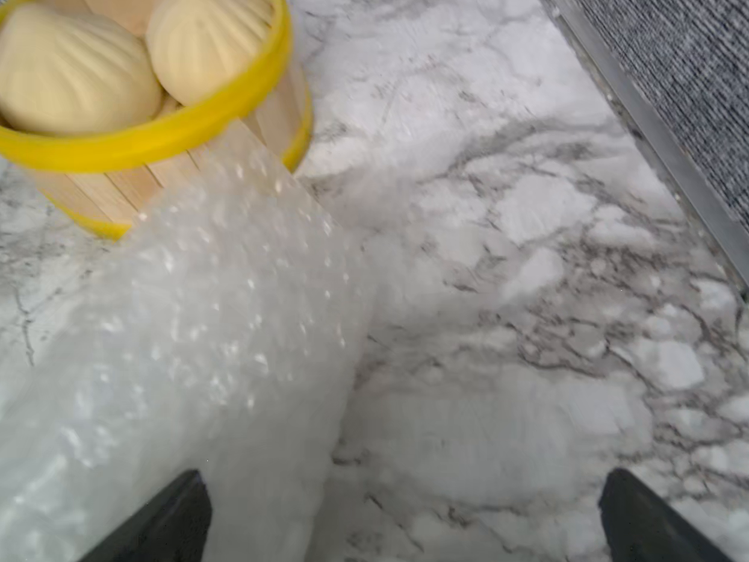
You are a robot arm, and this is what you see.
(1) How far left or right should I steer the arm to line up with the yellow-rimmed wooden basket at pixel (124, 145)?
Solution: Looks like 12.2 cm to the left.
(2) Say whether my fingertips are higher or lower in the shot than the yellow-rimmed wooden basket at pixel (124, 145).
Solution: The fingertips are lower in the shot.
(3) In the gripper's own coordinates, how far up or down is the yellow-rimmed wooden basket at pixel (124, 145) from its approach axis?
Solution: Move 5.5 cm up.
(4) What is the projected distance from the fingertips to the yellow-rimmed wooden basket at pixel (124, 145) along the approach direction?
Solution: 11.3 cm or so.
